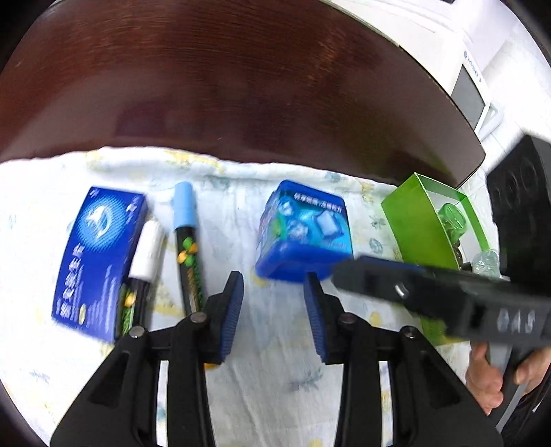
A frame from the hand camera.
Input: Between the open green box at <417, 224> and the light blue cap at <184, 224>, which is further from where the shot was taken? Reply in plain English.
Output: It would be the open green box.
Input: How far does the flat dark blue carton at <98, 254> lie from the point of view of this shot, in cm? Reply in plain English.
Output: It's about 9.9 centimetres away.
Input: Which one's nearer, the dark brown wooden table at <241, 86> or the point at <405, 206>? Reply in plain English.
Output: It's the dark brown wooden table at <241, 86>.
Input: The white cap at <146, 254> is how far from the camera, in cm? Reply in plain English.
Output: Estimated at 11.7 centimetres.
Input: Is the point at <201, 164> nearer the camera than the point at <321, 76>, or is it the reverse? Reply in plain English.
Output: That would be the point at <321, 76>.
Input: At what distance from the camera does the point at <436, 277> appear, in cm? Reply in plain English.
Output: About 6.3 centimetres from the camera.
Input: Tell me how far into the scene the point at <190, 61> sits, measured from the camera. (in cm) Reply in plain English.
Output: Around 9.1 centimetres.
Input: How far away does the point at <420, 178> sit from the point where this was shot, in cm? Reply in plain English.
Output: 21.8 centimetres, roughly.
